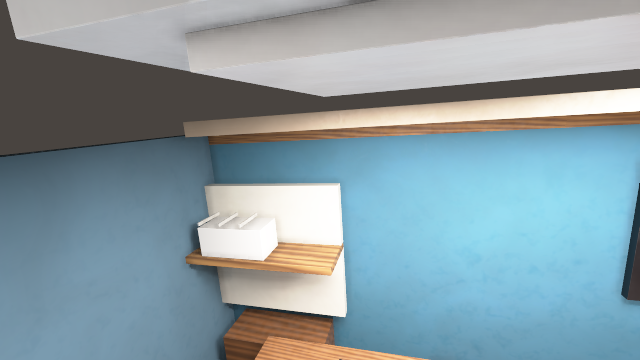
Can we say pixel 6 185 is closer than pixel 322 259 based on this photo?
Yes

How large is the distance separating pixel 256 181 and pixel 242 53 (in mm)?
1433

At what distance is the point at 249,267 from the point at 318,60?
1.310 meters

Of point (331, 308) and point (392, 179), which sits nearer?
point (392, 179)

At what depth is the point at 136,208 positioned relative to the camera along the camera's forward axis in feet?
4.200

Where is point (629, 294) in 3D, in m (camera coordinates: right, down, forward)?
(1.388, 0.513, 1.313)

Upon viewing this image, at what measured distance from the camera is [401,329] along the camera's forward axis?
1.697m

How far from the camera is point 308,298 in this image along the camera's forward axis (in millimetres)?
1700

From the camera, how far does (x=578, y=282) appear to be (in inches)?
54.88

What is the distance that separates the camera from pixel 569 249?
4.505 feet

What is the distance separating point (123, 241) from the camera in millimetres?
1220

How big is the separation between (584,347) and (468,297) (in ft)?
1.881

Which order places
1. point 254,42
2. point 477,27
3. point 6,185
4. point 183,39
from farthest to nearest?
point 6,185, point 183,39, point 254,42, point 477,27

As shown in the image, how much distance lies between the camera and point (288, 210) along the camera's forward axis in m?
1.607

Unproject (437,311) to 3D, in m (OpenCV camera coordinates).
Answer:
(0.648, 0.725, 1.614)

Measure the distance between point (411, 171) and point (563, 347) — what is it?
1.173 meters

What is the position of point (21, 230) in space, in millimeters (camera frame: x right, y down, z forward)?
(-912, 154, 894)

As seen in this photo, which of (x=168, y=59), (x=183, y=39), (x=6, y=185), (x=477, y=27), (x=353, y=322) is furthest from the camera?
(x=353, y=322)

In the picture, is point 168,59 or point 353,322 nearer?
point 168,59

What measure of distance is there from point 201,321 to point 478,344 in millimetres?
1549

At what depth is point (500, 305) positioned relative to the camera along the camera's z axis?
1.515 metres

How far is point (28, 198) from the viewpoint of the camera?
2.991 feet

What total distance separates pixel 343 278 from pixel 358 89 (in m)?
1.151
